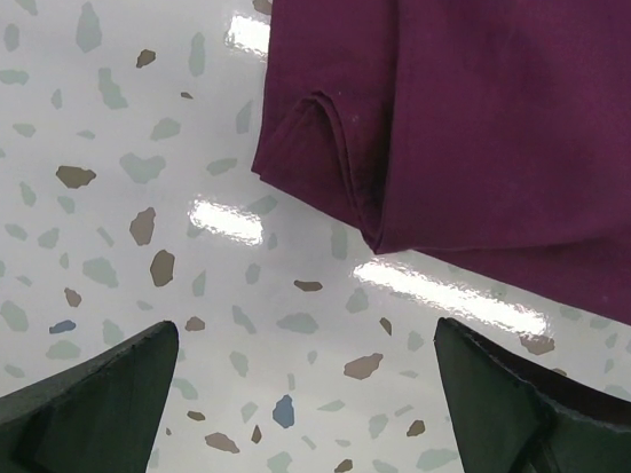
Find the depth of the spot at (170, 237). Around 22 centimeters.
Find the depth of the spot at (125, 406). Around 11 centimeters.
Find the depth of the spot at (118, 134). Around 21 centimeters.
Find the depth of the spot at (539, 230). Around 20 centimeters.
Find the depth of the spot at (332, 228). Around 22 centimeters.
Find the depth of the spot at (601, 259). Around 20 centimeters.
